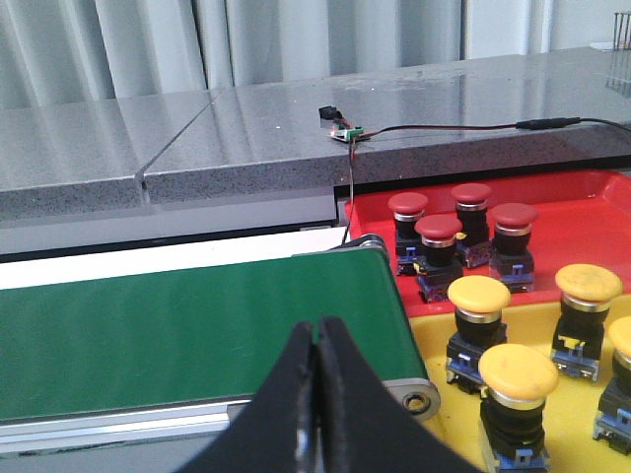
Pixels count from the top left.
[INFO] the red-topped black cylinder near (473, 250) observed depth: 46.8 cm
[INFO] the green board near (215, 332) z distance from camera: 32.2 cm
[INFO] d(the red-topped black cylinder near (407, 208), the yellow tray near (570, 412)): 20.5 cm
